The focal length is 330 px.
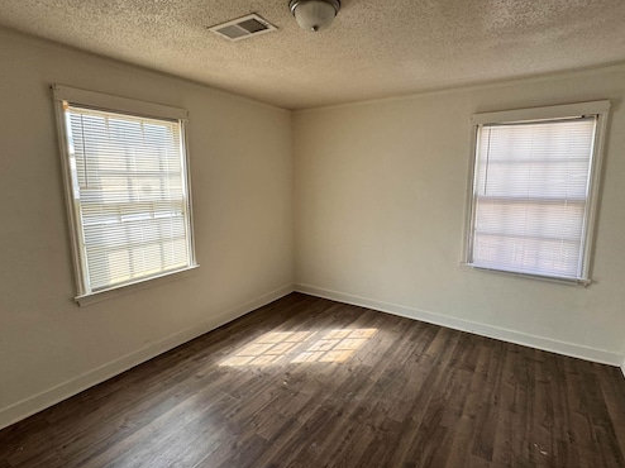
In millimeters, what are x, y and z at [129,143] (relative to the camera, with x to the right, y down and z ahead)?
(-1476, -733, 2724)

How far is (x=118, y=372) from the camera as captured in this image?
9.14 ft

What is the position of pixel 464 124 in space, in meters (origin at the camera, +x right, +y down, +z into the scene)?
(1.51, -1.08, 3.23)

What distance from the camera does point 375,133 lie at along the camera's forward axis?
3.80 meters

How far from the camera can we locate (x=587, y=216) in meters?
2.75

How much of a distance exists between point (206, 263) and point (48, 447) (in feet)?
5.85

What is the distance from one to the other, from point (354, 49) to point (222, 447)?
106 inches

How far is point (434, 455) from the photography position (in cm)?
193

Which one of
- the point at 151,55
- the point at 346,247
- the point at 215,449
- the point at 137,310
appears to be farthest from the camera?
the point at 346,247

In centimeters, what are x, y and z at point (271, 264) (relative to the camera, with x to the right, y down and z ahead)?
(-53, 40, 436)

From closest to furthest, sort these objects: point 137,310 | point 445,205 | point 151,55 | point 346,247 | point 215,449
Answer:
point 215,449 < point 151,55 < point 137,310 < point 445,205 < point 346,247

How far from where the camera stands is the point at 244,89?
11.0 ft

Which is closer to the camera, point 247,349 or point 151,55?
point 151,55

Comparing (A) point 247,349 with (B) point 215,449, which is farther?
(A) point 247,349

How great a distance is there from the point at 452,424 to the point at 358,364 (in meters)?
0.89

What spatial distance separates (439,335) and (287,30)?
3032mm

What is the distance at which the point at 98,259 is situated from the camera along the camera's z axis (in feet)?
8.53

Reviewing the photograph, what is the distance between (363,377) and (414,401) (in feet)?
1.45

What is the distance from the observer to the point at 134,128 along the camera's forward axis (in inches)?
108

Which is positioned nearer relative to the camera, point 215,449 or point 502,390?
point 215,449

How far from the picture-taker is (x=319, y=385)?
2.61m

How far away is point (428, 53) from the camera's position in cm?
235

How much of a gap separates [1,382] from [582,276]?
4.42 metres
